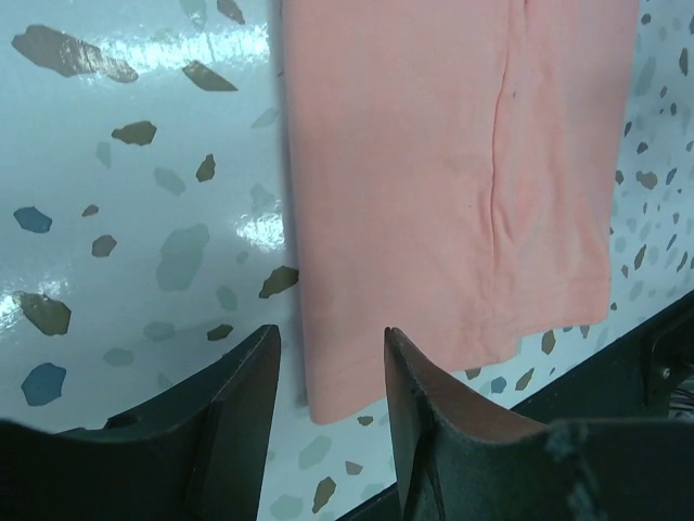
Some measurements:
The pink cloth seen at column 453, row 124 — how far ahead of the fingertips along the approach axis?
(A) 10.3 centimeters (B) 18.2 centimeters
A
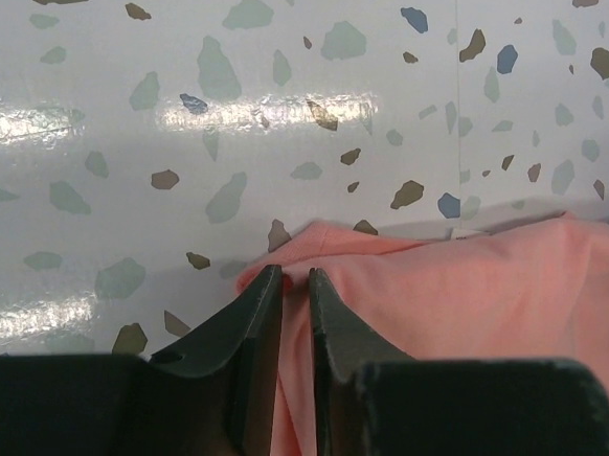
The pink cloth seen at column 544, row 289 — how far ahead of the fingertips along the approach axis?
1.6 centimeters
